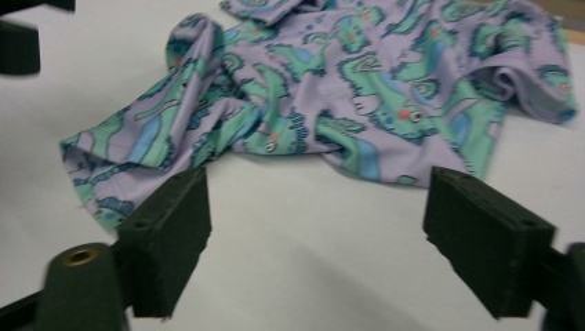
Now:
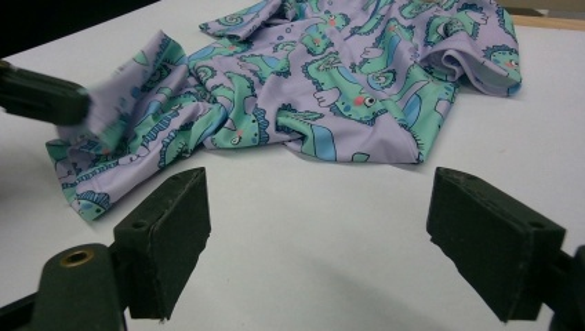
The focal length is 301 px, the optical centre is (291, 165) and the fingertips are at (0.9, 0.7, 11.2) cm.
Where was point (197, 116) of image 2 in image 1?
[227, 115]
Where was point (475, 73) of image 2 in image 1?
[527, 95]
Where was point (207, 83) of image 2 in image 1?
[235, 75]
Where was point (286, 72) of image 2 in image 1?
[321, 70]
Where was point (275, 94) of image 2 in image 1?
[311, 96]
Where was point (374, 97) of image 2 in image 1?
[422, 112]
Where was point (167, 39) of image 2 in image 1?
[202, 19]
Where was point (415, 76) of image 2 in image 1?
[464, 92]
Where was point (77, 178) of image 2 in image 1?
[94, 177]
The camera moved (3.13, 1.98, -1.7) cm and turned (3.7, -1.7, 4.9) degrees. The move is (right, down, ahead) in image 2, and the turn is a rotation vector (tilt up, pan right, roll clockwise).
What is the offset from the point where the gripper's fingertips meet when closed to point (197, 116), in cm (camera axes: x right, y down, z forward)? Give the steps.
Same point in image 1: (227, 115)
Lens distortion: small
Corrected for the turn = (227, 115) rotated by (-3.7, 1.7, -4.9) degrees = (234, 140)
Shift in x = 234 - 197 = 37 px
Pixels from centre = 234 - 291 = -57 px
Depth = (focal length × move right - pixels from centre × move ahead) / shift = (301 × 3.13 - (-57) × (-1.7)) / 37 = (942.13 - 96.9) / 37 = 845.23 / 37 = 22.8 cm
Right of the camera = (x - centre x) × depth / focal length = (197 - 291) × 22.8 / 301 = -7.1 cm
Down from the camera = (y - centre y) × depth / focal length = (116 - 165) × 22.8 / 301 = -3.7 cm
From the fingertips = (right, down, depth) - fingertips = (-7.1, -3.7, 22.8) - (0.9, 0.7, 11.2) = (-8.0, -4.4, 11.6) cm
Between the fingers? no
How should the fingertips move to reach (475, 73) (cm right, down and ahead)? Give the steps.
Same point in image 1: (527, 95)
Lens distortion: small
Corrected for the turn = (527, 95) rotated by (-3.7, 1.7, -4.9) degrees = (532, 93)
Shift in x = 532 - 475 = 57 px
Pixels from centre = 532 - 291 = 241 px
Depth = (focal length × move right - pixels from centre × move ahead) / shift = (301 × 3.13 - 241 × (-1.7)) / 57 = (942.13 - (-409.7)) / 57 = 1351.83 / 57 = 23.7 cm
Right of the camera = (x - centre x) × depth / focal length = (475 - 291) × 23.7 / 301 = 14.5 cm
Down from the camera = (y - centre y) × depth / focal length = (73 - 165) × 23.7 / 301 = -7.2 cm
From the fingertips = (right, down, depth) - fingertips = (14.5, -7.2, 23.7) - (0.9, 0.7, 11.2) = (13.6, -7.9, 12.5) cm
Between the fingers? no
